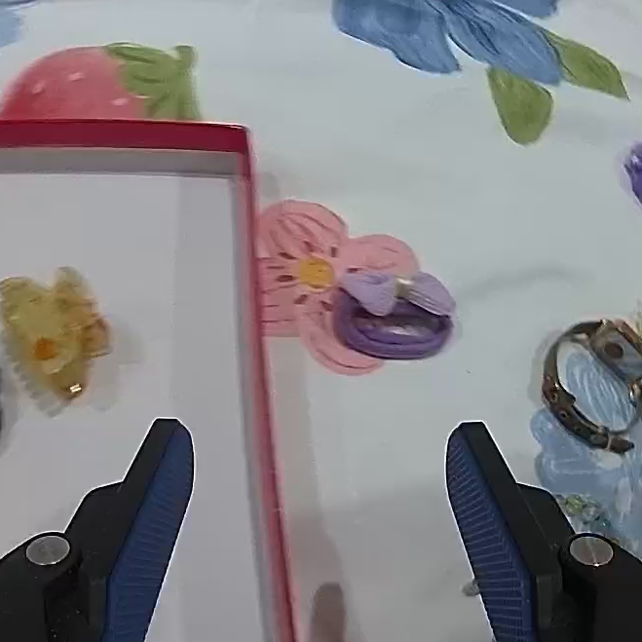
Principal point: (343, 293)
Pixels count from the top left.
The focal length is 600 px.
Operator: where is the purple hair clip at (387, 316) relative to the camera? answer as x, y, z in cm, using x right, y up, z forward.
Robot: (2.8, -1.4, 24.7)
